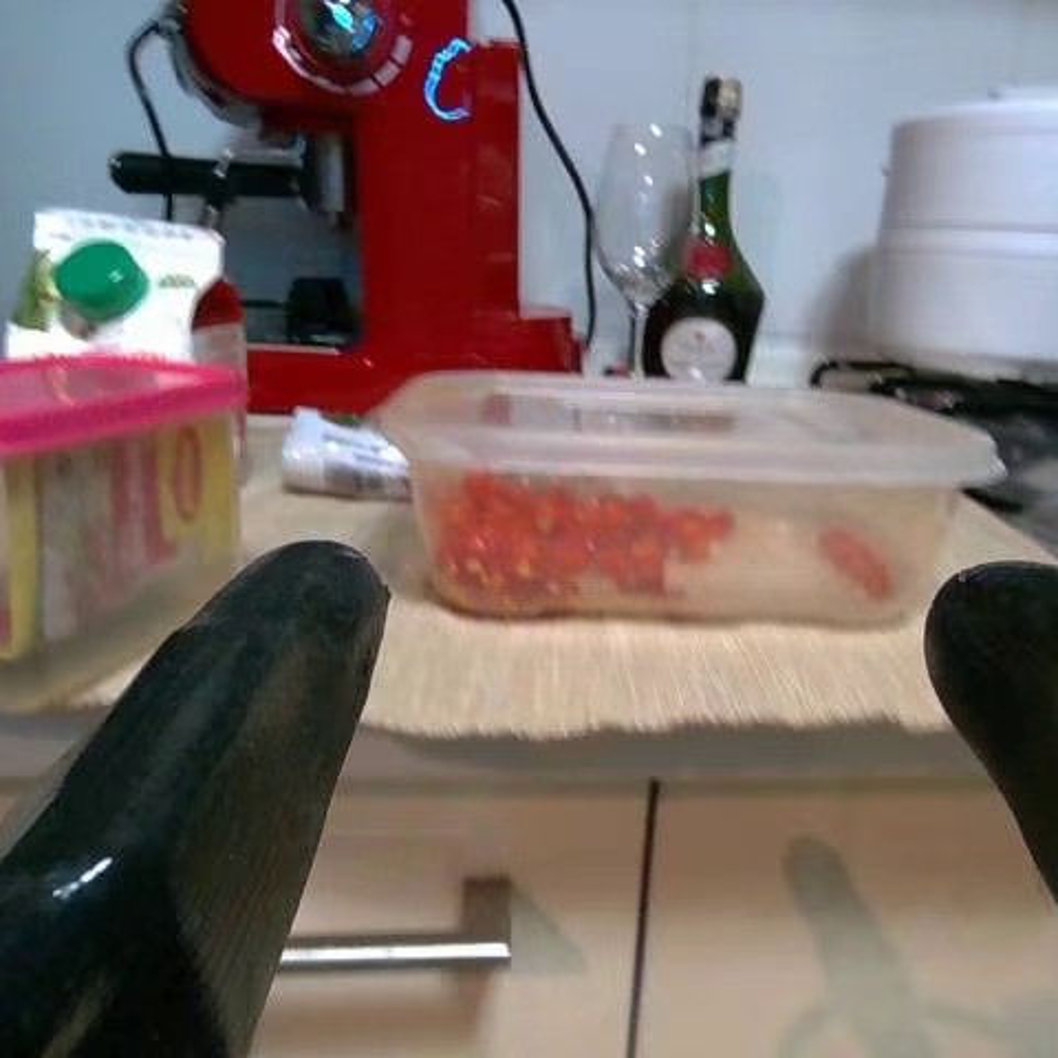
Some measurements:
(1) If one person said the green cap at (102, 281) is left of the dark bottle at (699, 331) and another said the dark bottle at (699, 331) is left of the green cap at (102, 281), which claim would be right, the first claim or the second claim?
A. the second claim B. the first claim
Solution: B. the first claim
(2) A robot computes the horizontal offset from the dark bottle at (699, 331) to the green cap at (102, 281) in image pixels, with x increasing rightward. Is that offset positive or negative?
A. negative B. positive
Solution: A. negative
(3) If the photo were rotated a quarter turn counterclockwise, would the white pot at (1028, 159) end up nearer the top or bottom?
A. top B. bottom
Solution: A. top
